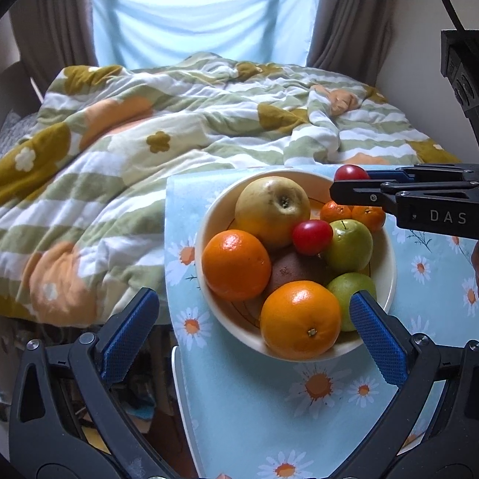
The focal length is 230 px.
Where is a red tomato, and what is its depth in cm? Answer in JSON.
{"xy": [313, 235], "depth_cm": 17.6}
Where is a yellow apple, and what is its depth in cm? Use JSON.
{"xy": [272, 205], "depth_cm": 18.6}
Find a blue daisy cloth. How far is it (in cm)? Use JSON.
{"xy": [264, 418], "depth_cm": 14.7}
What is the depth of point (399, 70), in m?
0.865
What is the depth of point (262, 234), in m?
0.192
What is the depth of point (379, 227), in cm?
21.1
